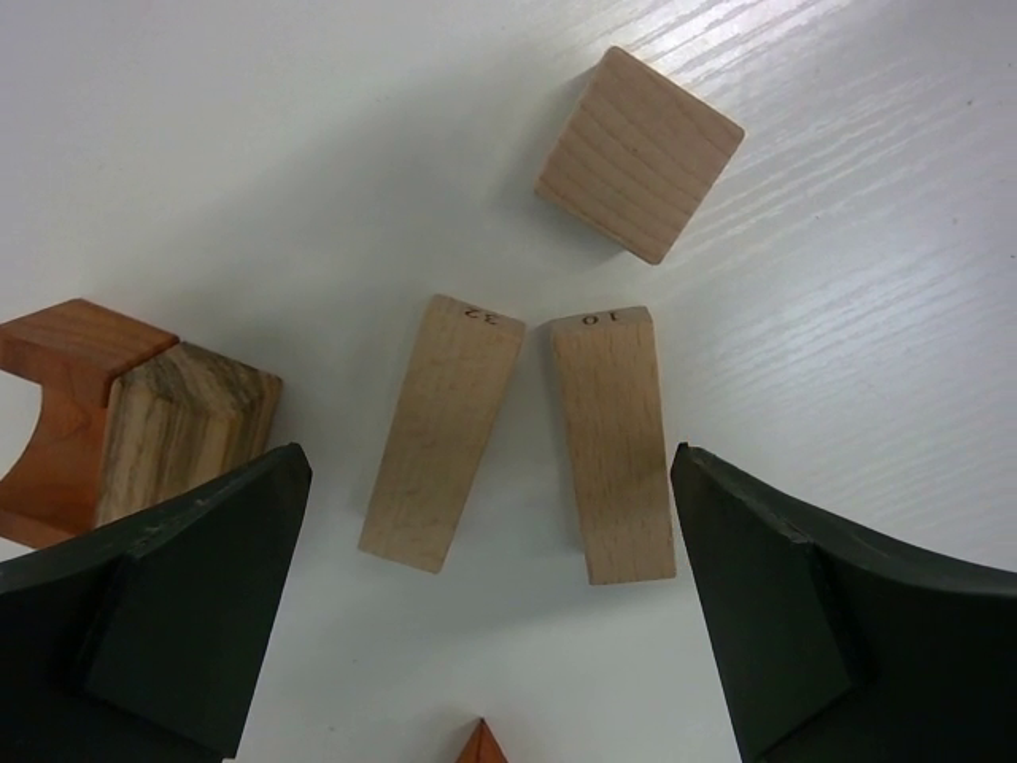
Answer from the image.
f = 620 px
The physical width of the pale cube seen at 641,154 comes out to 1.2 in.
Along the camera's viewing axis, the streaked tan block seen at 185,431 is 5.7 in out.
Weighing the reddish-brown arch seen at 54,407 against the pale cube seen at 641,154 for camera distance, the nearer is the pale cube.
